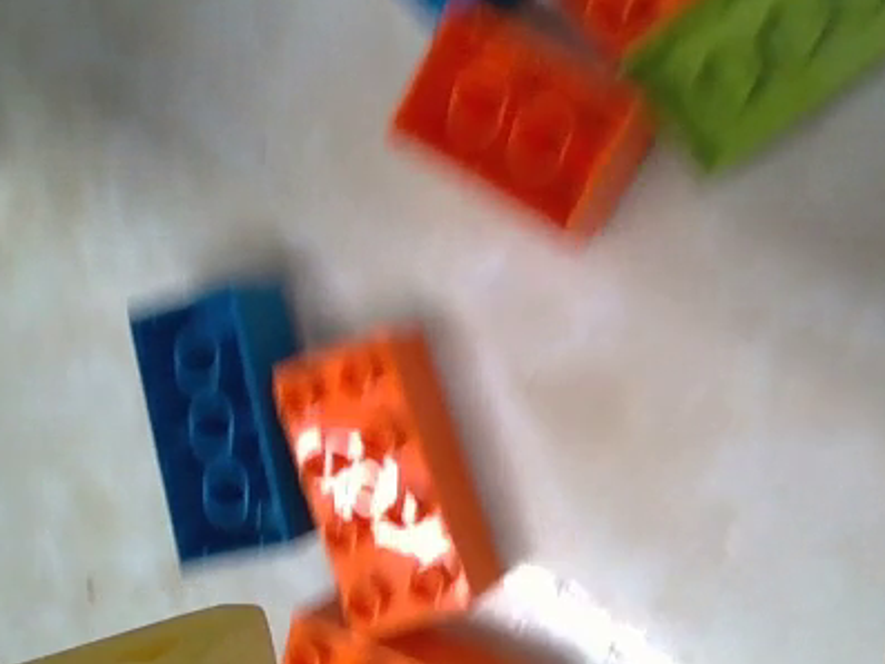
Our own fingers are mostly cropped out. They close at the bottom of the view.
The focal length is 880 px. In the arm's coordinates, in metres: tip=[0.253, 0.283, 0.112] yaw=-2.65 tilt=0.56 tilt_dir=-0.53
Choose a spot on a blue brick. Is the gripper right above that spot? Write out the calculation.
Blue brick: at (215, 420)
Where the gripper would land: (723, 486)
Offset right in the image ≈ -0.118 m
Offset up in the image ≈ 0.013 m
Image right, in the arm's axes = (cos(yaw), sin(yaw)) = (cos(-2.65), sin(-2.65)) = (-0.882, -0.472)
Image up, in the arm's axes = (-sin(yaw), cos(yaw)) = (0.472, -0.882)
Move = offset right * image right + offset up * image up = -0.118 * (-0.882, -0.472) + 0.013 * (0.472, -0.882) = (0.110, 0.044) m
Target = tip + move = (0.253, 0.283) + (0.110, 0.044) = (0.363, 0.327) m
Distance to move = sqrt(0.110^2 + 0.044^2) = 0.118 m
Lined up (within 0.02 m)? 0.118 >= 0.02, so no
